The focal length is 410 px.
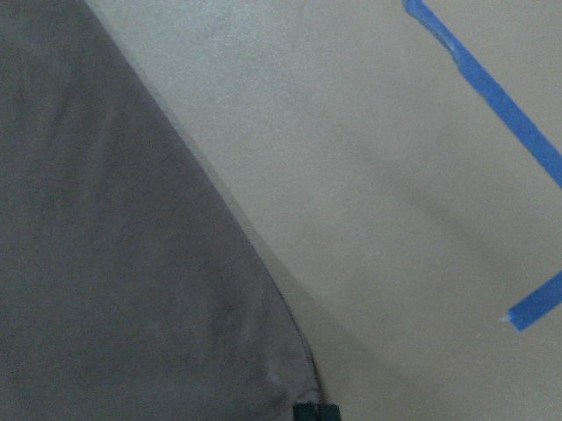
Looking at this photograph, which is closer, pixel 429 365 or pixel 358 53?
pixel 429 365

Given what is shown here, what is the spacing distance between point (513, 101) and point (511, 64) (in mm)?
19

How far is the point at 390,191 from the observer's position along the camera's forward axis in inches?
7.34

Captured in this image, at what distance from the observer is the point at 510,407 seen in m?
0.167

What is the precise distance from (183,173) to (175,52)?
65 mm

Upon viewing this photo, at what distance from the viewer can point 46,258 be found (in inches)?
7.62

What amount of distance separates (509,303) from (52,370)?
20.6 cm

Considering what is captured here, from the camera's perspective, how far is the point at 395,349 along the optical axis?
17.5cm

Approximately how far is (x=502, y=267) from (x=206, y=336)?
0.436ft

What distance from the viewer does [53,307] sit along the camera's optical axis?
190 mm

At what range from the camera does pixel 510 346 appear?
171 millimetres

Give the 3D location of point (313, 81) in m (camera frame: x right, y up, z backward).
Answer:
(0.016, 0.063, -0.199)

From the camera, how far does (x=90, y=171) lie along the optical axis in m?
0.200

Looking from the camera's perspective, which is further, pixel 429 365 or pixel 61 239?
pixel 61 239

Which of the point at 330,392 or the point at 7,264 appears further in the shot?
the point at 7,264

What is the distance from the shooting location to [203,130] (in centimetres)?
20.0

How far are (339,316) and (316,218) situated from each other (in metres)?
0.045

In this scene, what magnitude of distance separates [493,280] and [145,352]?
0.514 ft

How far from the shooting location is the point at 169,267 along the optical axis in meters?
0.188

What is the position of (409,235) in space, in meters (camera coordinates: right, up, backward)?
(0.057, -0.012, -0.182)

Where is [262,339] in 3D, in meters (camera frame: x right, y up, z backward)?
(-0.008, -0.057, -0.178)
